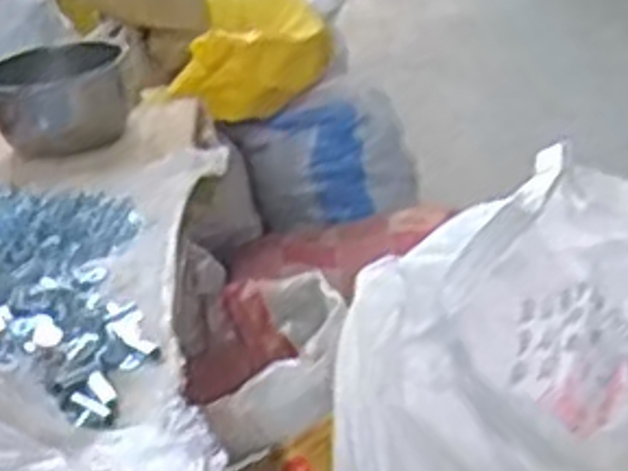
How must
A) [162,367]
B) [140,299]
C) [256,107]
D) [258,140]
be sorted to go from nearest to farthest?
[162,367] → [140,299] → [256,107] → [258,140]

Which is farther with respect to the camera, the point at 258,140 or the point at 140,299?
the point at 258,140

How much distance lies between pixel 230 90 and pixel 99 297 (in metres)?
0.544

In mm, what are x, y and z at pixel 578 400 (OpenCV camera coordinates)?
(207, 128, 948)

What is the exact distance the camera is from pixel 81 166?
130.7cm

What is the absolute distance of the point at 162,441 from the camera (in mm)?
768

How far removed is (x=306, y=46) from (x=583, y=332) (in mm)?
732

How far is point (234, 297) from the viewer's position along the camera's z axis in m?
1.174

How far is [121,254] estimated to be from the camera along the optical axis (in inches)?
42.17

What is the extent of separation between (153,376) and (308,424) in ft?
0.713

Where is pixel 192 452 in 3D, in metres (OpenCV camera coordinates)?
(-0.073, 0.132, 0.741)

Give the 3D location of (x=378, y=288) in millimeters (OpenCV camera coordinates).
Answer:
(44, 36, 827)

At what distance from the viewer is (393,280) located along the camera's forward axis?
2.702 feet

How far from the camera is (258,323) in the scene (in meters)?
1.141

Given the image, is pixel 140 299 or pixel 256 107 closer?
pixel 140 299

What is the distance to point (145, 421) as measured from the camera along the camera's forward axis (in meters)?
0.806

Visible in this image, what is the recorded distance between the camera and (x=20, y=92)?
4.187 ft

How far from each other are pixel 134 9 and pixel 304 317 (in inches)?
30.03

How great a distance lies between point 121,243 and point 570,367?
402 mm

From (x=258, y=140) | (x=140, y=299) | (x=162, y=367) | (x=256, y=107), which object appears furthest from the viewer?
(x=258, y=140)

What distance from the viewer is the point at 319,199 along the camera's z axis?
1650mm

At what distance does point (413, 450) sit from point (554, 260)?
210mm

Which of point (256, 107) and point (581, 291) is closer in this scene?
point (581, 291)
